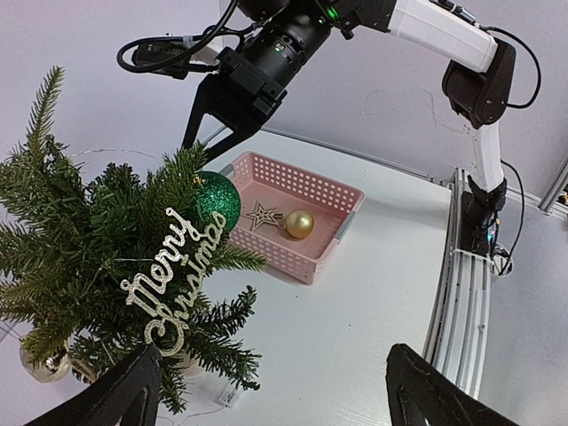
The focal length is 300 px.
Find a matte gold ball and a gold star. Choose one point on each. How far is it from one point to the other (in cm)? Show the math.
Matte gold ball: at (300, 224), depth ≈ 59.0 cm
Gold star: at (261, 216), depth ≈ 65.6 cm
Offset in the image plane ≈ 8.0 cm
Depth offset = 65.6 - 59.0 = 6.6 cm
Total distance = √(offset in the image plane² + depth offset²) = √(8.0² + 6.6²) = 10.4 cm
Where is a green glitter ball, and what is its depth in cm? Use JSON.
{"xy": [217, 195], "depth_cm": 24.9}
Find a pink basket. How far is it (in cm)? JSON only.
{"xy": [263, 179], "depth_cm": 72.1}
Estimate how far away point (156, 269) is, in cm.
18.7
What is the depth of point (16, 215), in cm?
16.0
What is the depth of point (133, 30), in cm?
53.7
